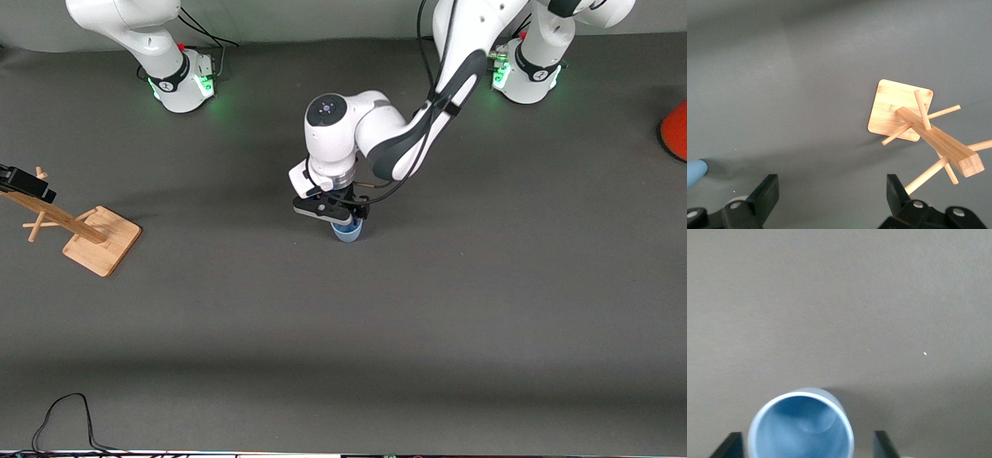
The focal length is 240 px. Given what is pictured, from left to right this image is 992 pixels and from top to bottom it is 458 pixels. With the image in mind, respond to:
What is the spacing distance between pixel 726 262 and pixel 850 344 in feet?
0.60

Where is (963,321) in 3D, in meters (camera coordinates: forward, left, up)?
(0.288, -0.144, 0.025)

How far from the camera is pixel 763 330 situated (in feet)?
0.94

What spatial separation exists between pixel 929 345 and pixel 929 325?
0.02m

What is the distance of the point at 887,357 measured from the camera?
285 millimetres

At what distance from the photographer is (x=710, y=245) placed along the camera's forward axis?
0.29 m

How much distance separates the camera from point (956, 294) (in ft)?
0.95

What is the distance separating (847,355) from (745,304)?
14.0cm

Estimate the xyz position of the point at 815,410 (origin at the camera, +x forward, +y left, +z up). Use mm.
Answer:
(280, 29, -80)

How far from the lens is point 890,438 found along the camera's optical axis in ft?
0.92

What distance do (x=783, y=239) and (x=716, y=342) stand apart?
15.1cm

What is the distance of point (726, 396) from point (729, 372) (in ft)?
0.10

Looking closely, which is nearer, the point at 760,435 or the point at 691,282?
the point at 760,435

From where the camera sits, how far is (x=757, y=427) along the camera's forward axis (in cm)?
18.6

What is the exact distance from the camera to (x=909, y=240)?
11.54 inches

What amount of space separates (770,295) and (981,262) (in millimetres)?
251

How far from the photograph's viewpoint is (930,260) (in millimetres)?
292

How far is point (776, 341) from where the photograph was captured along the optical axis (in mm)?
286

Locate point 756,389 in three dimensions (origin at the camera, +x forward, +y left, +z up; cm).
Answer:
(28.2, 10.2, -5.7)

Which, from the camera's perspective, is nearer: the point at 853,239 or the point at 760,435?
the point at 760,435

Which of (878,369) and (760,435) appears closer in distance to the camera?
(760,435)
